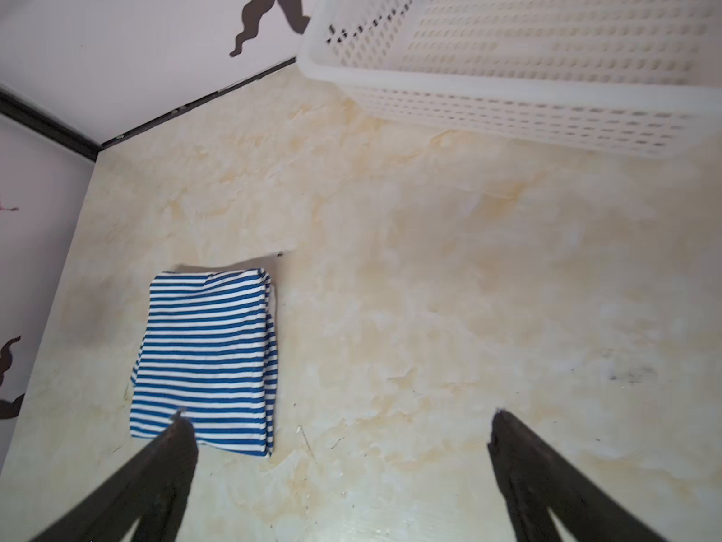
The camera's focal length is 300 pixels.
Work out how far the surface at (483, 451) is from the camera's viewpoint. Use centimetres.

24.2

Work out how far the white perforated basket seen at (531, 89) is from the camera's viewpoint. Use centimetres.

19.1

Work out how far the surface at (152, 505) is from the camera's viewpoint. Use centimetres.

7.4

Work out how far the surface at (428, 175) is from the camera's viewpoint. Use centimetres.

31.6

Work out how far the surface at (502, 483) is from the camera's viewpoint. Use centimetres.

9.4

